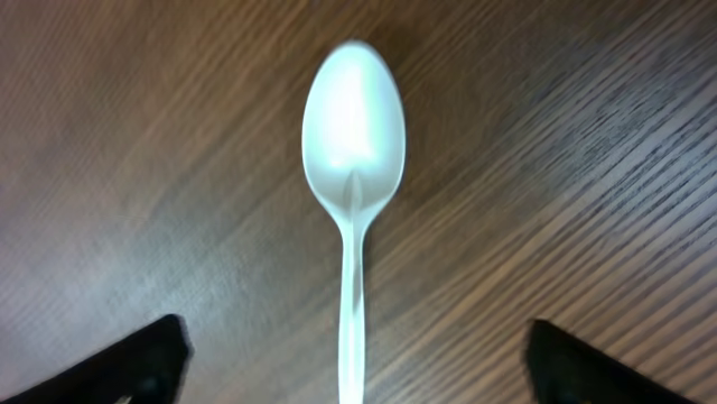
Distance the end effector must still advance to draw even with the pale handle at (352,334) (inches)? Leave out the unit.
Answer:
1.8
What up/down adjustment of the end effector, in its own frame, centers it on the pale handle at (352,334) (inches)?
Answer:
down: 1.8
